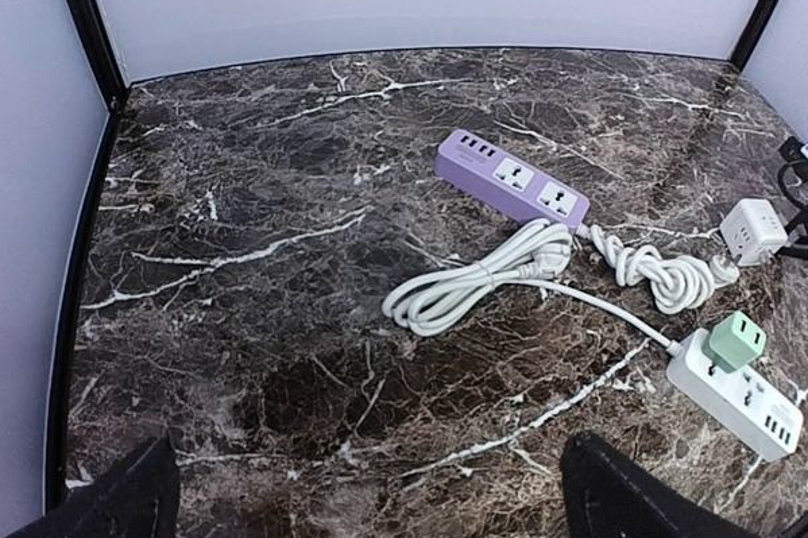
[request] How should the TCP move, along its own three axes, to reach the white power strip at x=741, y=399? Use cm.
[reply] 32.1 centimetres to the right, 16.9 centimetres down, 13.9 centimetres forward
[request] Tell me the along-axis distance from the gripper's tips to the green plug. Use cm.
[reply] Around 15.9 centimetres
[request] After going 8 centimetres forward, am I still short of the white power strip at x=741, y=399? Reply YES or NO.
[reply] YES
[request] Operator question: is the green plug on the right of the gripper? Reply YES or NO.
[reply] YES
